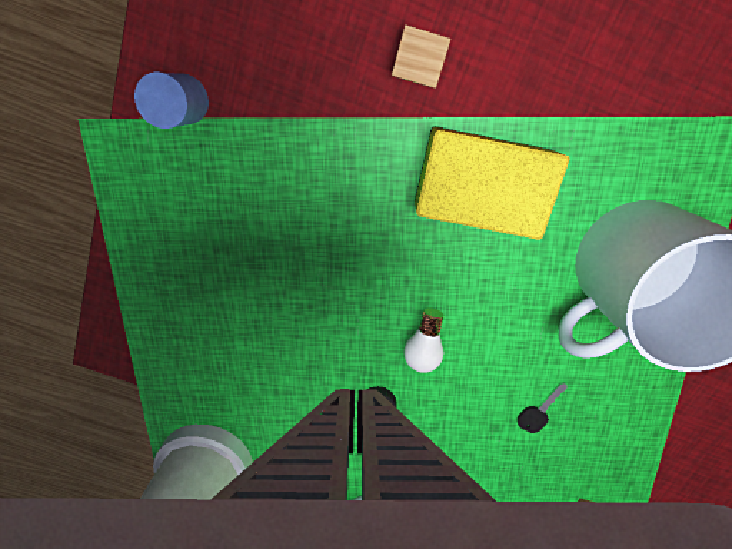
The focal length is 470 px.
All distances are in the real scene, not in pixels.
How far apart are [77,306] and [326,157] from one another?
136.1 centimetres

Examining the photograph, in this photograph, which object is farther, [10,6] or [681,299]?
[10,6]

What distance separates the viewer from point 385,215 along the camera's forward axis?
358mm

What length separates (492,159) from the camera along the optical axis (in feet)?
1.001

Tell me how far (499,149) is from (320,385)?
0.248 m

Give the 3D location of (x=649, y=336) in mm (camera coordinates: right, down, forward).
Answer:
(201, 44, 333)

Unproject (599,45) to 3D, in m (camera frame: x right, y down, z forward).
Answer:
(0.153, -0.151, 0.309)

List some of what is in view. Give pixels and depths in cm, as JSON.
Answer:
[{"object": "mug", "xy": [672, 295], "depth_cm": 36.5}, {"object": "key", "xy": [539, 413], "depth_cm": 41.5}, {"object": "cube", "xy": [421, 56], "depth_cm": 29.0}, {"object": "cylinder", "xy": [170, 99], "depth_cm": 29.8}, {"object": "sponge", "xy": [489, 182], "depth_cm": 31.1}, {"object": "bulb", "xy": [426, 343], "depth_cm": 36.8}]

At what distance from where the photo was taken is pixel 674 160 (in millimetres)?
334

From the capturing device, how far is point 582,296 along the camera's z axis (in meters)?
0.375

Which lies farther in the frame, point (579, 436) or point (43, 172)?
point (43, 172)

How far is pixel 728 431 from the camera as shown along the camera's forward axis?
0.417 m

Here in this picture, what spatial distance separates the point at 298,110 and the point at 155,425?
320 millimetres

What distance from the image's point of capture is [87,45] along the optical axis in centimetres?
113.4

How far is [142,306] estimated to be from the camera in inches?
15.66

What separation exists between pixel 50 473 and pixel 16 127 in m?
1.192

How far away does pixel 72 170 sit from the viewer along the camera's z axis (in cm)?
125.2

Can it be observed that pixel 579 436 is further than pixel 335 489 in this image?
Yes
